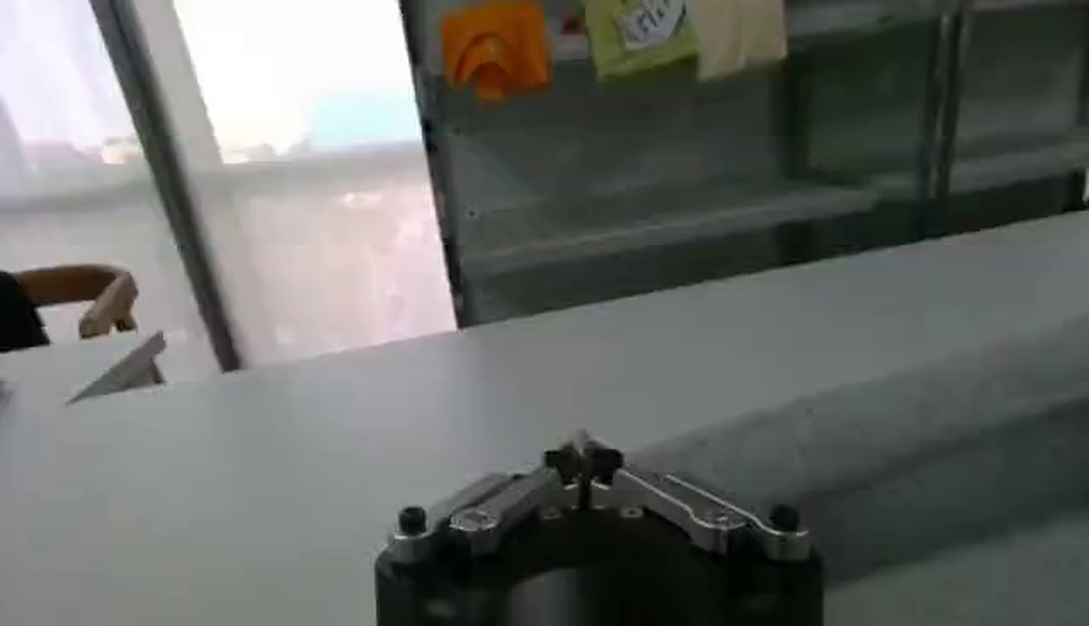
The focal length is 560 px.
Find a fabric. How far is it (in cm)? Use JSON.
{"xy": [497, 55], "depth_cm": 94.5}
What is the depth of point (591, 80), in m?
1.361
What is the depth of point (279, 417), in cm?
41.3
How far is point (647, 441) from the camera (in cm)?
32.9
